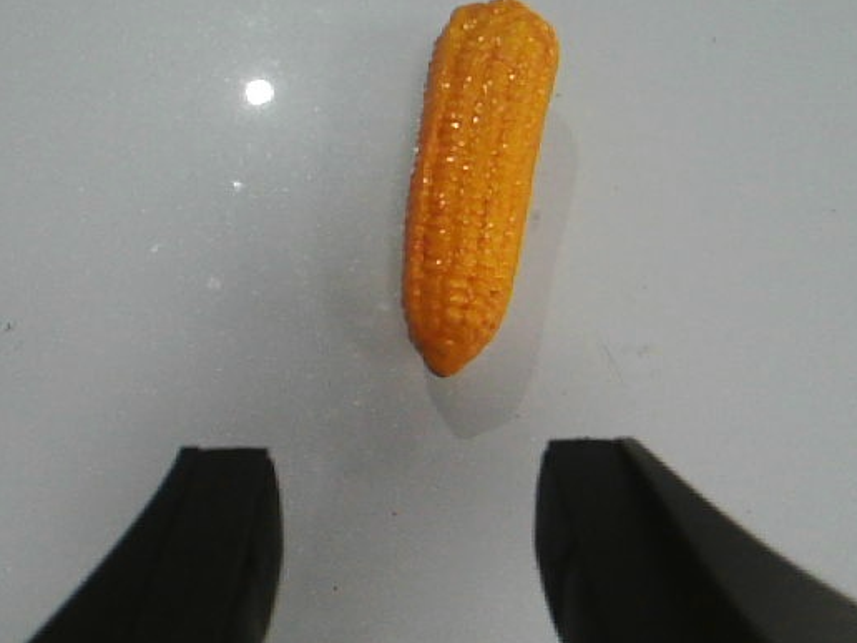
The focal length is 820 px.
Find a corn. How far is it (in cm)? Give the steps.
Pixel: (494, 62)
Edges: (411, 174), (529, 197)
Size in pixels = √((529 − 411)² + (197 − 174)²) = 120 px
Actual size ≈ 4.1 cm
Distance = focal length × actual size ÷ size in pixels = 820 × 4.1 ÷ 120 = 28.0 cm
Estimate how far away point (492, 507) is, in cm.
27.9
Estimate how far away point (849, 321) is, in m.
0.293
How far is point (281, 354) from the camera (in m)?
0.299
